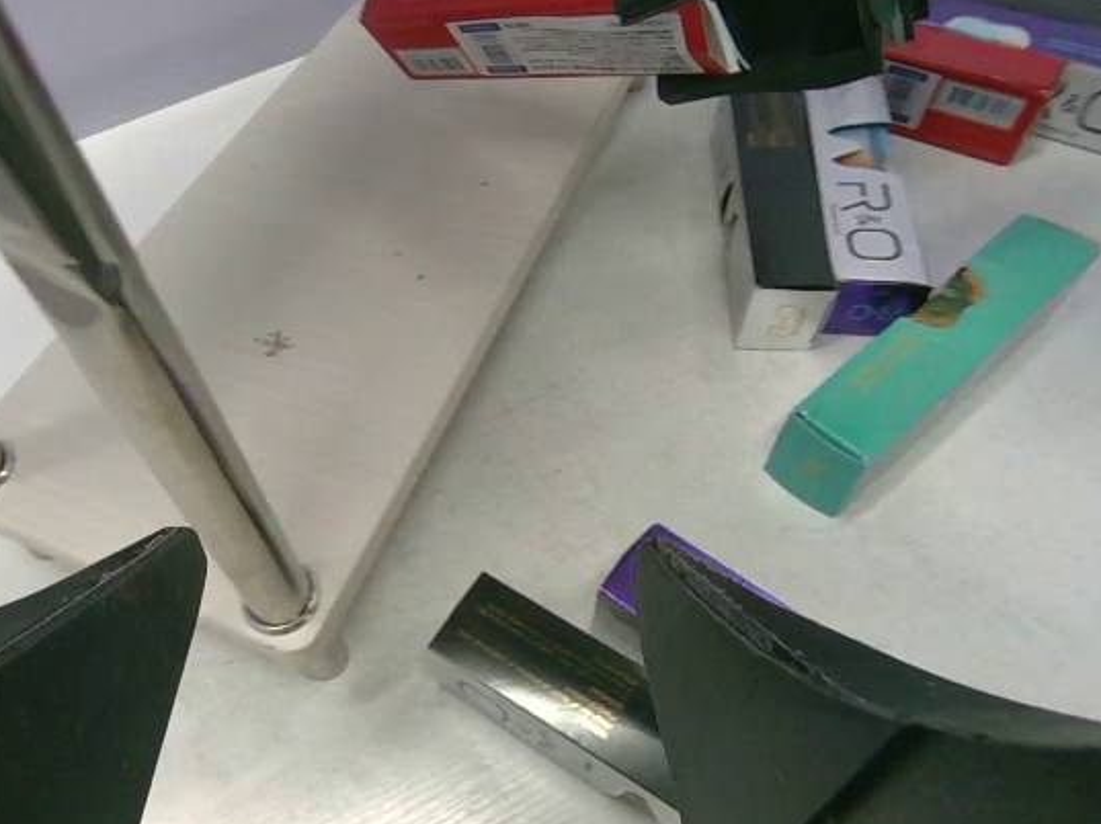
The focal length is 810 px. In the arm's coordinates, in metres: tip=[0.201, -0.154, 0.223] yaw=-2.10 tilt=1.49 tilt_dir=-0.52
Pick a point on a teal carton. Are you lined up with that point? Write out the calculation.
Teal carton: at (841, 437)
Going straight down, the gripper lands at: (470, 801)
Error right in the picture ~ 0.162 m
Error up in the picture ~ 0.135 m
Picture right, in the arm's axes = (cos(yaw), sin(yaw)) = (cos(-2.10), sin(-2.10)) = (-0.505, -0.863)
Picture up, in the arm's axes = (-sin(yaw), cos(yaw)) = (0.863, -0.505)
Move = error right * picture right + error up * picture up = 0.162 * (-0.505, -0.863) + 0.135 * (0.863, -0.505) = (0.035, -0.208) m
Target = tip + move = (0.201, -0.154) + (0.035, -0.208) = (0.236, -0.362) m
Distance to move = sqrt(0.035**2 + (-0.208)**2) = 0.211 m
Lined up (within 0.02 m)? 0.211 >= 0.02, so no
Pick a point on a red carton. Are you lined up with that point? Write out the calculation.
Red carton: at (443, 17)
Going straight down, the gripper lands at: (470, 801)
Error right in the picture ~ -0.003 m
Error up in the picture ~ 0.309 m
Picture right, in the arm's axes = (cos(yaw), sin(yaw)) = (cos(-2.10), sin(-2.10)) = (-0.505, -0.863)
Picture up, in the arm's axes = (-sin(yaw), cos(yaw)) = (0.863, -0.505)
Move = error right * picture right + error up * picture up = -0.003 * (-0.505, -0.863) + 0.309 * (0.863, -0.505) = (0.268, -0.153) m
Target = tip + move = (0.201, -0.154) + (0.268, -0.153) = (0.469, -0.307) m
Distance to move = sqrt(0.268**2 + (-0.153)**2) = 0.309 m
Lined up (within 0.02 m)? 0.309 >= 0.02, so no
